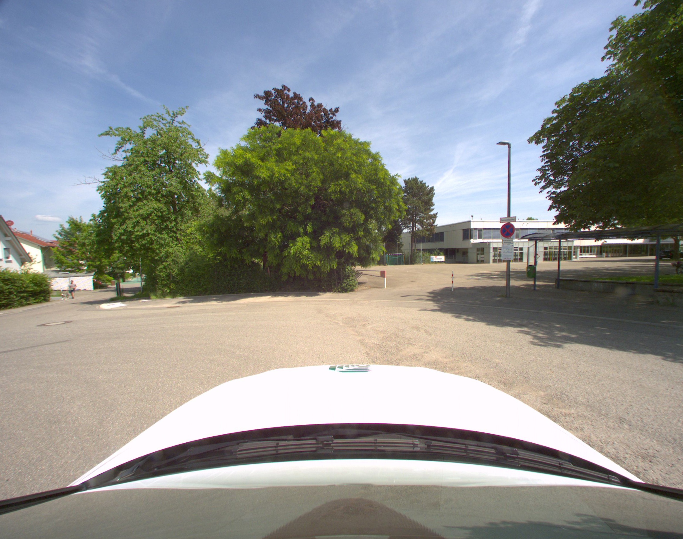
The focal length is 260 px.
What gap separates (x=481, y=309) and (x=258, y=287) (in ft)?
38.6

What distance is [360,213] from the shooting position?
15.6 metres

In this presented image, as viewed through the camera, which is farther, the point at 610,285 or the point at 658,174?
the point at 610,285

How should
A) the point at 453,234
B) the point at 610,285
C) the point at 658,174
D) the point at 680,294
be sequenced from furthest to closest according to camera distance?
1. the point at 453,234
2. the point at 610,285
3. the point at 680,294
4. the point at 658,174

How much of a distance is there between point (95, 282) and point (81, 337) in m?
49.9

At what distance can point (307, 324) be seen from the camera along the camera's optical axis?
7.16 m

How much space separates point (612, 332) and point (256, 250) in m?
14.4

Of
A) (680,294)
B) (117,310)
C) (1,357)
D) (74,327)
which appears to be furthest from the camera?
(117,310)

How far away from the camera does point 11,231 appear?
25001mm

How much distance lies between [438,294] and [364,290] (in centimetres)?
411

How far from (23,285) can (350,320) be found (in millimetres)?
23702

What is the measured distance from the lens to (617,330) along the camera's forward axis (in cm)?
548

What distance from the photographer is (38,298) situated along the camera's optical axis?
19817 mm

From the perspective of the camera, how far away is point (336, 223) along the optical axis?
15563 millimetres

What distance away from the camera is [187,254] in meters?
15.7

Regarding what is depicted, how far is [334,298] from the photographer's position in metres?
12.6

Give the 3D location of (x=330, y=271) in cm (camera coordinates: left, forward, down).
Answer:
(88, 1467, 21)

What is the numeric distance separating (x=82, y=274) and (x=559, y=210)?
55902 mm

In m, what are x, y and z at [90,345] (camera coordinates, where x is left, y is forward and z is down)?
(5.86, 5.84, 1.76)

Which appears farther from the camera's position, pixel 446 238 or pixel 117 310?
pixel 446 238

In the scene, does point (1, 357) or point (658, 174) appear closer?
point (1, 357)

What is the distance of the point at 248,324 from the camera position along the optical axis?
293 inches

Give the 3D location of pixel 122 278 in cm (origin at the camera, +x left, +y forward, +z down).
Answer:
(6564, 7498, 297)
